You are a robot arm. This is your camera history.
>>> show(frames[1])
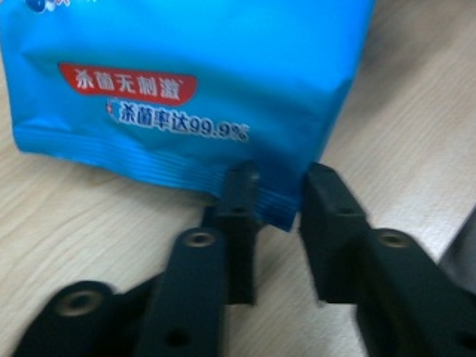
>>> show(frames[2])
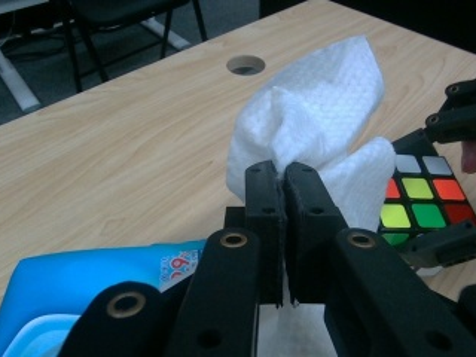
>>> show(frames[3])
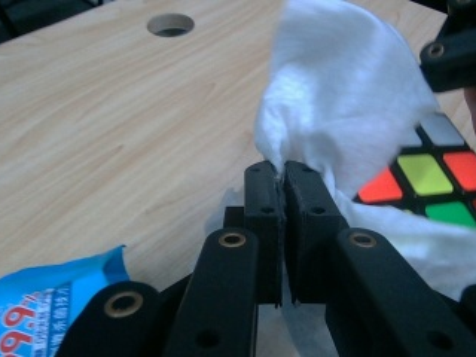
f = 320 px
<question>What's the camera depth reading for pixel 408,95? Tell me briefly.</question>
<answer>Somewhere near 10.5 centimeters.</answer>
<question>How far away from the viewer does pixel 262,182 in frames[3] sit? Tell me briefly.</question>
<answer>Roughly 9.2 centimeters from the viewpoint.</answer>
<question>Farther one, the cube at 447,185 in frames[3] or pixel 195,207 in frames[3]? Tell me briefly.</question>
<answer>Pixel 195,207 in frames[3] is the more distant one.</answer>
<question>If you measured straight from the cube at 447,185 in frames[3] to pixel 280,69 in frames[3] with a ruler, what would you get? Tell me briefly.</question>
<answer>Estimated: 6.3 centimeters.</answer>
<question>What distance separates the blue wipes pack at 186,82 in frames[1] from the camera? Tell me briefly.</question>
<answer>Roughly 10.1 centimeters.</answer>
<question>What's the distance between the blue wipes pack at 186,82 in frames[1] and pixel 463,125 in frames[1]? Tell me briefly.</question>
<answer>My estimate is 13.1 centimeters.</answer>
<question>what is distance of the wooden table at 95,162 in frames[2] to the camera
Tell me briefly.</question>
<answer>Maybe 30.7 centimeters.</answer>
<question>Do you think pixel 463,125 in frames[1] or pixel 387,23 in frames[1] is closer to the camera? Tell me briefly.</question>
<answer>Pixel 463,125 in frames[1] is nearer the lens.</answer>
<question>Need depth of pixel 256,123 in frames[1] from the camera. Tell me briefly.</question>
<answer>9.0 centimeters.</answer>
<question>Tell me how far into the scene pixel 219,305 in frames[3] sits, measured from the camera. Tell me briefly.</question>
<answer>Its depth is about 5.3 centimeters.</answer>
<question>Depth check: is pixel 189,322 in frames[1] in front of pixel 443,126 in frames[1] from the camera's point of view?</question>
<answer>Yes</answer>
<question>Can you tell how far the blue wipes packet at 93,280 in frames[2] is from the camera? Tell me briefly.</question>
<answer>Around 16.0 centimeters.</answer>
